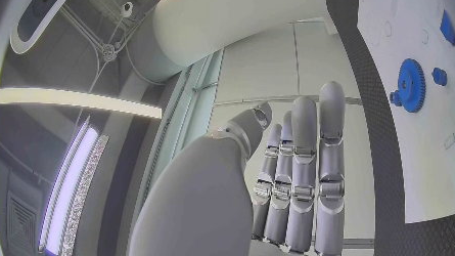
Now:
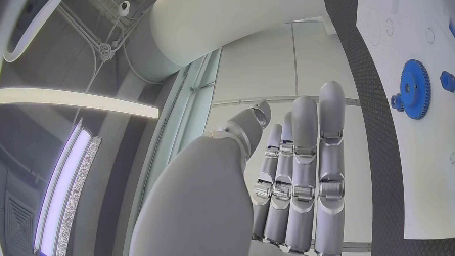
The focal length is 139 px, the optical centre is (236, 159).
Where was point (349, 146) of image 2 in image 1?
[349, 145]
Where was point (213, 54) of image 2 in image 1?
[215, 55]
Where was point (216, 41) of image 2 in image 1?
[218, 42]
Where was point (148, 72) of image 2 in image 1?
[151, 72]
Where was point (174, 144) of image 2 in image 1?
[177, 144]
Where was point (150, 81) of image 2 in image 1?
[153, 82]
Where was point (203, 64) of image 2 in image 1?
[206, 64]
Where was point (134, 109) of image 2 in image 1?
[136, 109]
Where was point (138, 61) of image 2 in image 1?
[141, 62]
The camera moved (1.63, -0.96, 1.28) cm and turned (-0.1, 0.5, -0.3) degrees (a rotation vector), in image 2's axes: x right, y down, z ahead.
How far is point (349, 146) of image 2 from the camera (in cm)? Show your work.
Same point in image 1: (349, 145)
Lens distortion: too large to triangulate
Estimated depth ≈ 81.5 cm
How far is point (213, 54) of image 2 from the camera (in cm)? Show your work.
Same point in image 1: (215, 55)
Lens distortion: too large to triangulate
Estimated depth ≈ 202.2 cm
